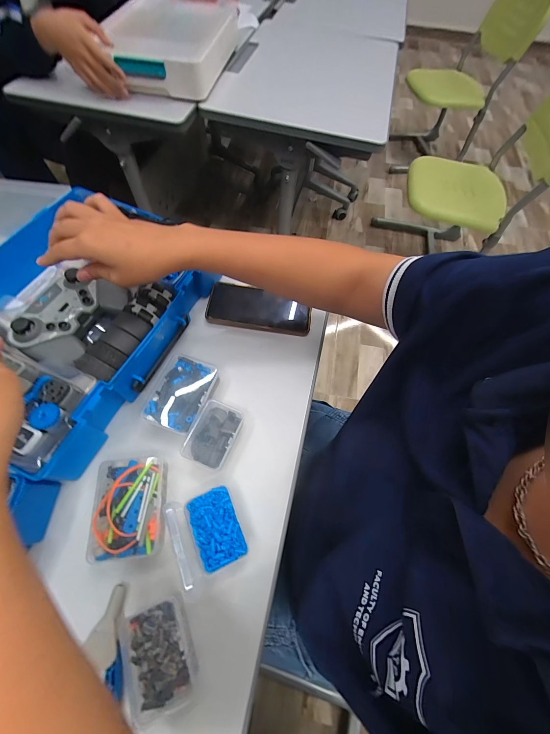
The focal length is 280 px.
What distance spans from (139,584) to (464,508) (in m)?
0.32

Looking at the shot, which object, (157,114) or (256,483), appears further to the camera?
(157,114)

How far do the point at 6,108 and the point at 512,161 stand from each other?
2.06m

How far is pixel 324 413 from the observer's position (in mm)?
547

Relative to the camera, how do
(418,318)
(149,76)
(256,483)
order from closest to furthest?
1. (418,318)
2. (256,483)
3. (149,76)

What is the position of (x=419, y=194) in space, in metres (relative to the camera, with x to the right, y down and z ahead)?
(0.515, -0.617, 0.991)

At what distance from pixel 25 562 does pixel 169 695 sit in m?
0.19

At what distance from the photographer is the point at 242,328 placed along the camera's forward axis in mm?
426

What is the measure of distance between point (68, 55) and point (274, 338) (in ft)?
2.65

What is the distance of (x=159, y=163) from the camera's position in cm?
117.1

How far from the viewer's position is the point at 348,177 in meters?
1.51

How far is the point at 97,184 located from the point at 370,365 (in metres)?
1.22

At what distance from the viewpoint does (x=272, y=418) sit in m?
0.37

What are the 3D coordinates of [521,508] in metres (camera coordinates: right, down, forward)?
(0.140, 0.080, 0.157)

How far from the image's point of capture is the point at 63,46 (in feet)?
1.96

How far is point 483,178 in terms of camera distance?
99.0 centimetres

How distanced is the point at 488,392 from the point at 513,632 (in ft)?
0.38

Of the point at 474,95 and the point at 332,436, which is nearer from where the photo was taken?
the point at 332,436

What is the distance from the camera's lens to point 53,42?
599 mm

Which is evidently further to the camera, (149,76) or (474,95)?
(474,95)

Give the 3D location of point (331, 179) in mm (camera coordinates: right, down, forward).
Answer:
(278, -926, 1374)

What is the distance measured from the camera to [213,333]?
0.42 meters

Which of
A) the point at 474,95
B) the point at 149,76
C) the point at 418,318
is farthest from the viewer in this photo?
the point at 474,95
